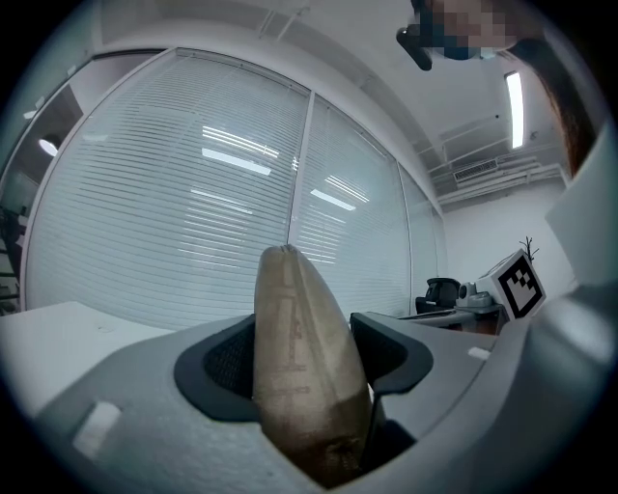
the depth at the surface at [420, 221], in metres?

1.339 m

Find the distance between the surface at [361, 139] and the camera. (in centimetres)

97.3 cm

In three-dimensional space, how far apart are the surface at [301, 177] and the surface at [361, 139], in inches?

31.4 in

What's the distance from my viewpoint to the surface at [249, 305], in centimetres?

41.3 cm

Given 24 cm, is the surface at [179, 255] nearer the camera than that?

no

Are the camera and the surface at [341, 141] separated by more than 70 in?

no

